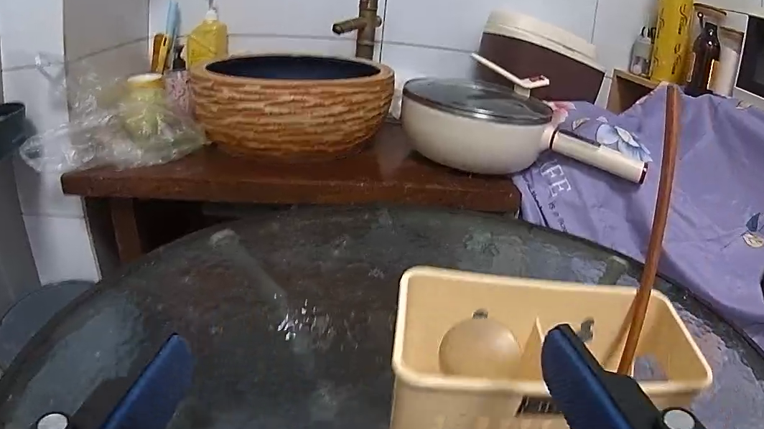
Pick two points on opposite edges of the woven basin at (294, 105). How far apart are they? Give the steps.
Physical size ≈ 35.0 cm
Edge pixels: (191, 108), (389, 108)
Size in the image = 389 − 191 = 198 px
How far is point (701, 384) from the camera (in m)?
0.136
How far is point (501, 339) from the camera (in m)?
0.210
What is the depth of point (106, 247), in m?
0.791
